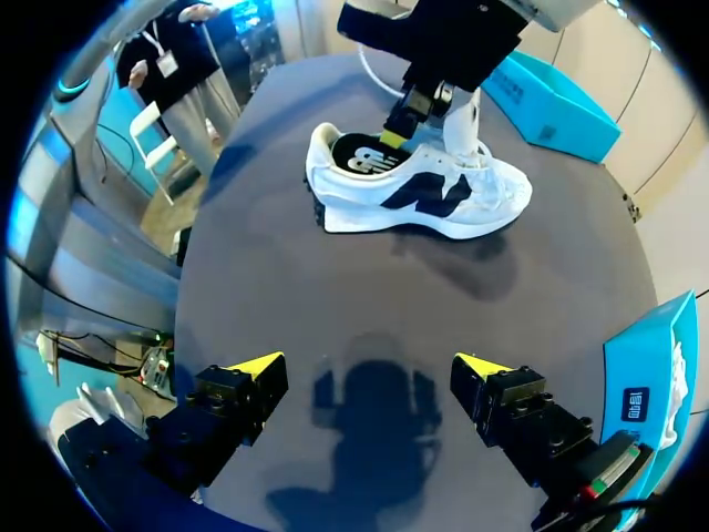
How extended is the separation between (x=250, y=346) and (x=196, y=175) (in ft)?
6.565

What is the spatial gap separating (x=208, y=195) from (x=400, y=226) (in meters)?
0.340

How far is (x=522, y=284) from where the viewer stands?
253 mm

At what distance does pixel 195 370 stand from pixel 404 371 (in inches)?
10.75

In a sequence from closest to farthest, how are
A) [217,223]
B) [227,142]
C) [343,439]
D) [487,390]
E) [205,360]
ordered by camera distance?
[487,390]
[343,439]
[205,360]
[217,223]
[227,142]

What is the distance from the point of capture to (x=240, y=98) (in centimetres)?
145.8

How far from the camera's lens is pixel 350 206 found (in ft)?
0.800

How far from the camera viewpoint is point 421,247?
275mm

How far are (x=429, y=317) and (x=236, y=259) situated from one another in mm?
258

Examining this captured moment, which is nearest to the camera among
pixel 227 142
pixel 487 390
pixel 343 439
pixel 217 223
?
pixel 487 390

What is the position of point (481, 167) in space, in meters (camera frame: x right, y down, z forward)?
(0.116, -0.110, 0.206)

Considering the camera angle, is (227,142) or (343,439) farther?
(227,142)

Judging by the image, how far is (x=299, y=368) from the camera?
23.2 centimetres

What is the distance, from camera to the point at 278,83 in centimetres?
48.1

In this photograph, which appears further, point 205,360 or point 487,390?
point 205,360

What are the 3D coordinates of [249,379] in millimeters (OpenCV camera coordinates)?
(-43, 38, 69)

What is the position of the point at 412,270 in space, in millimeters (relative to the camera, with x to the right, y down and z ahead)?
(49, -2, 265)

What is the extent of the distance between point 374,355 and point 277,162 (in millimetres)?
335

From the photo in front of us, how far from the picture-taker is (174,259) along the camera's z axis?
0.739 m

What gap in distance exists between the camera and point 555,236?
0.275 m

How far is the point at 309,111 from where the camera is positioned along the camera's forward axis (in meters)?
0.396

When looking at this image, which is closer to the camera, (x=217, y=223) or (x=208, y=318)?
(x=208, y=318)

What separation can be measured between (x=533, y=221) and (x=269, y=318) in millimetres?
389
